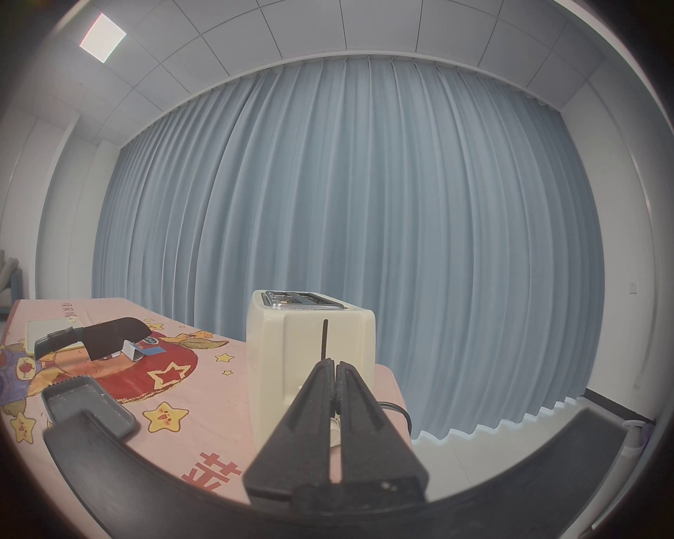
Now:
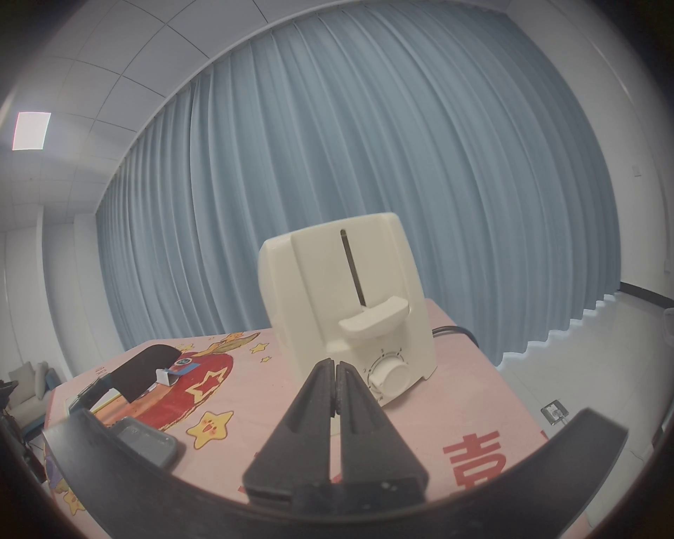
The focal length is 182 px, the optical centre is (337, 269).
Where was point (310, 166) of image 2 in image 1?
[330, 202]
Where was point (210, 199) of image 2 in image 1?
[230, 191]
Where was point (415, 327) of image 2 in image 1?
hidden
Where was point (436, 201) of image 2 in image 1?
[430, 273]
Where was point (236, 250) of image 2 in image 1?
[234, 249]
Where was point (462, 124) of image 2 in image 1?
[479, 209]
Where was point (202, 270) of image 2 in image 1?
[195, 252]
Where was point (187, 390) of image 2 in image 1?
[149, 372]
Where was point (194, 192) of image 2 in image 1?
[218, 177]
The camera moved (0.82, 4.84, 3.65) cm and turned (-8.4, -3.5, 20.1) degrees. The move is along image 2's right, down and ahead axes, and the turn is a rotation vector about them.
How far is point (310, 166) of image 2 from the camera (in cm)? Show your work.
In image 1: (330, 202)
Lens distortion: too large to triangulate
Depth ≈ 75.9 cm
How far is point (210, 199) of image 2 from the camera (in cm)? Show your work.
In image 1: (230, 191)
Lens distortion: too large to triangulate
Depth ≈ 92.5 cm
